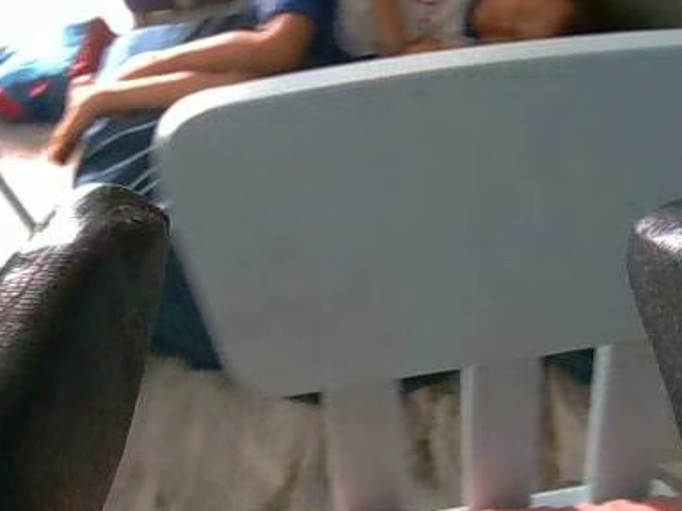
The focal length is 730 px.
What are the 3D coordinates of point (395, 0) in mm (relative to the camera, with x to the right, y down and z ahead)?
(85, -392, 1092)

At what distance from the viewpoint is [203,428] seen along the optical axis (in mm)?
949

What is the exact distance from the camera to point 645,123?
0.365 meters

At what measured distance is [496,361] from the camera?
44.6 cm

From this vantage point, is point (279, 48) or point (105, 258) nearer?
point (105, 258)

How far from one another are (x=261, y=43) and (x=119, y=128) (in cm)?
23.4

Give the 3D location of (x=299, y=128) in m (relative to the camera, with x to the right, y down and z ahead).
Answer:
(-0.019, -0.060, 0.344)

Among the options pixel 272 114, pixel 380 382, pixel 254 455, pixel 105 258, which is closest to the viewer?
pixel 105 258

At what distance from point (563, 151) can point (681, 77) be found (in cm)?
6.8

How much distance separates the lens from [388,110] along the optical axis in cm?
34.4

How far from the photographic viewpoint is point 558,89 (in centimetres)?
34.9

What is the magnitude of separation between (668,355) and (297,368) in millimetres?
344

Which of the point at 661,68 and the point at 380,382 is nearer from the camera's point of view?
the point at 661,68

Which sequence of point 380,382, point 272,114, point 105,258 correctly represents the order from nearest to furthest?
point 105,258 < point 272,114 < point 380,382

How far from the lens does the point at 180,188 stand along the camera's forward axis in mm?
355

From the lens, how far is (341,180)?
14.27 inches

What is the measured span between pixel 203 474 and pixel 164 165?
0.643m

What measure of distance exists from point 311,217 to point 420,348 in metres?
0.113

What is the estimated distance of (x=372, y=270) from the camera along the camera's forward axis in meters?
0.396

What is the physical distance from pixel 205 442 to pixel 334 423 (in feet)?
1.697

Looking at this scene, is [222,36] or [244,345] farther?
[222,36]

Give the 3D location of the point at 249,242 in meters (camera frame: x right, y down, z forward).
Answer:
(-0.046, -0.007, 0.376)

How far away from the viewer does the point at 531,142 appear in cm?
36.4
